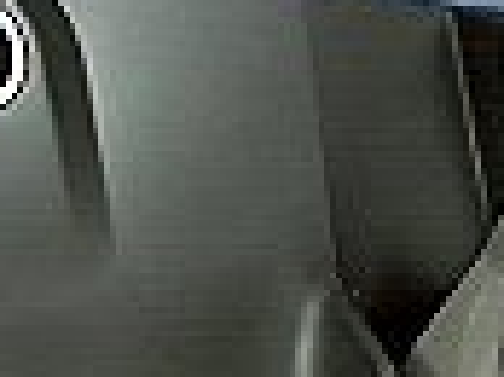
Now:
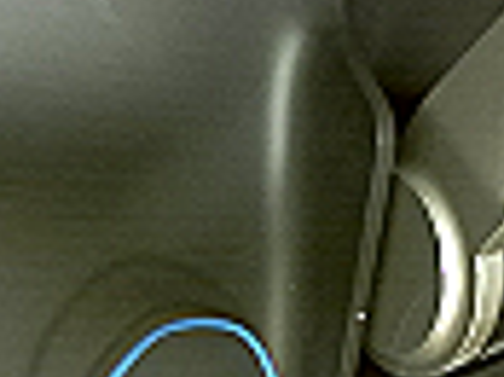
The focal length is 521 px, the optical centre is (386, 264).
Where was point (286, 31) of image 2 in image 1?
[298, 313]
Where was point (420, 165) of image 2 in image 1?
out of view
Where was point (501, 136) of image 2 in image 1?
out of view
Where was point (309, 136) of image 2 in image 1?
out of view
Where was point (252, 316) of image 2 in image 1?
out of view
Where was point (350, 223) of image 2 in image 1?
out of view
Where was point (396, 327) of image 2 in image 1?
out of view
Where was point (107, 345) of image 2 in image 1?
out of view
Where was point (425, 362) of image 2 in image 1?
out of view
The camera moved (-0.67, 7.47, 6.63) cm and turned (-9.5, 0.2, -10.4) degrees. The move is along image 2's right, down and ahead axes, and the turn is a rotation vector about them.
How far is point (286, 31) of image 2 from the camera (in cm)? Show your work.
Match in image 1: (298, 313)
Lens distortion: small
Without the rotation = (298, 313) rotated by (9.5, -0.2, 10.4) degrees = (297, 210)
Parallax in y = 210 − 31 = 179 px
Pixels from centre = 210 − 264 = -54 px
Depth = (focal length × move down − pixels from centre × move ahead) ÷ parallax = (521 × 7.47 − (-54) × 6.63) ÷ 179 = (3891.87 − (-358.02)) ÷ 179 = 4249.89 ÷ 179 = 23.7 cm
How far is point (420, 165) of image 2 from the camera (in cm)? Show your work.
Match in image 1: out of view, so can't triangulate
Estimated depth ≈ 24.3 cm
